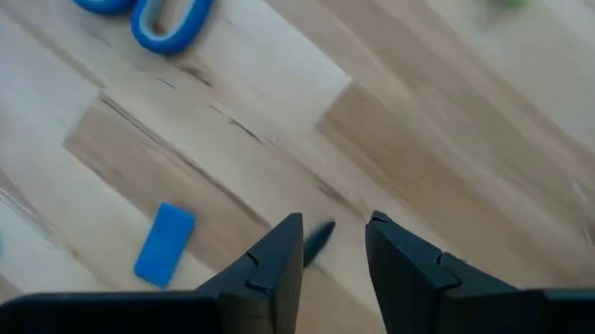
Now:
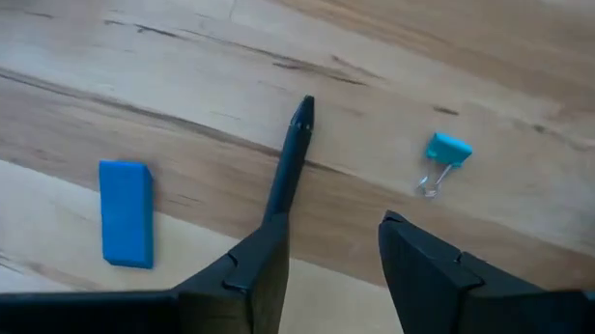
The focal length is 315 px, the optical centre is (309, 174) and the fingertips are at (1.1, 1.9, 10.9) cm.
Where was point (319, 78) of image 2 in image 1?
[343, 208]
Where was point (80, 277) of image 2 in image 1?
[108, 275]
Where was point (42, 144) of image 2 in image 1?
[123, 169]
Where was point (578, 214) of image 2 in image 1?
out of view
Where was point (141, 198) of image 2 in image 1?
[181, 238]
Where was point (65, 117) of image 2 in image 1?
[147, 156]
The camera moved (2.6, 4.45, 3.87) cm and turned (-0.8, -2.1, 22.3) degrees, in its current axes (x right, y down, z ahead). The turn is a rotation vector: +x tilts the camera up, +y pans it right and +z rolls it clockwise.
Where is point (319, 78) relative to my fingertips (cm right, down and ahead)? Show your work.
In image 1: (343, 208)
Lens distortion: small
With the camera's turn undone = (343, 208) rotated by (0.8, 2.1, -22.3) degrees = (364, 186)
Parallax in y = 186 - 78 = 108 px
Pixels from centre = 186 - 174 = 12 px
Depth = (focal length * move down - pixels from centre * move ahead) / parallax = (315 * 4.45 - 12 * 3.87) / 108 = (1401.75 - 46.44) / 108 = 1355.31 / 108 = 12.5 cm
Right of the camera = (x - centre x) * depth / focal length = (319 - 309) * 12.5 / 315 = 0.4 cm
Down from the camera = (y - centre y) * depth / focal length = (78 - 174) * 12.5 / 315 = -3.8 cm
From the fingertips = (right, down, depth) - fingertips = (0.4, -3.8, 12.5) - (1.1, 1.9, 10.9) = (-0.7, -5.7, 1.6) cm
If I closed now, would that point be between the fingertips? no
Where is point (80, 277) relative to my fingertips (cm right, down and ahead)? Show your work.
In image 1: (108, 275)
Lens distortion: small
With the camera's turn undone = (108, 275) rotated by (0.8, 2.1, -22.3) degrees = (175, 333)
Parallax in x = 175 - 80 = 95 px
Pixels from centre = 175 - 309 = -134 px
Depth = (focal length * move right - pixels from centre * move ahead) / parallax = (315 * 2.6 - (-134) * 3.87) / 95 = (819 - (-518.58)) / 95 = 1337.58 / 95 = 14.1 cm
Right of the camera ~ -10.4 cm
Down from the camera ~ 4.7 cm
From the fingertips = (right, down, depth) - fingertips = (-10.4, 4.7, 14.1) - (1.1, 1.9, 10.9) = (-11.5, 2.8, 3.2) cm
If I closed now, would that point be between the fingertips? no
